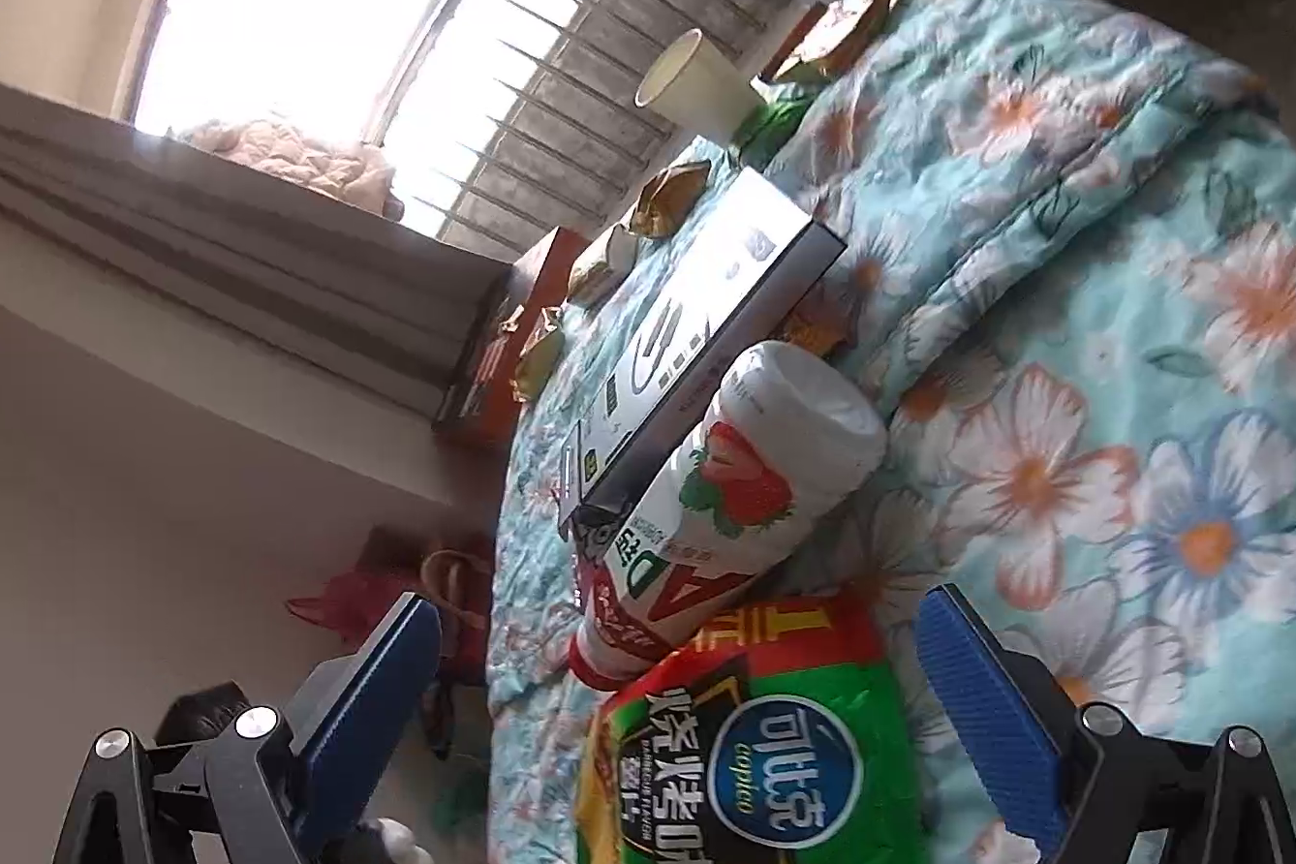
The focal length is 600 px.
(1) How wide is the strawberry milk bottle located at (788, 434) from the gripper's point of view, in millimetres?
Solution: Just about 54 millimetres.
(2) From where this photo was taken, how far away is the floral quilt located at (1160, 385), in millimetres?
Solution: The camera is 133 millimetres from the floral quilt located at (1160, 385).
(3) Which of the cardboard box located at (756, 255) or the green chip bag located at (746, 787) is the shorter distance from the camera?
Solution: The green chip bag is in front.
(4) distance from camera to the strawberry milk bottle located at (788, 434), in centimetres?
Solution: Roughly 19 centimetres from the viewpoint.
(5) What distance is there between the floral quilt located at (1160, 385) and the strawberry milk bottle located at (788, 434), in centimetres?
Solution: Roughly 12 centimetres.
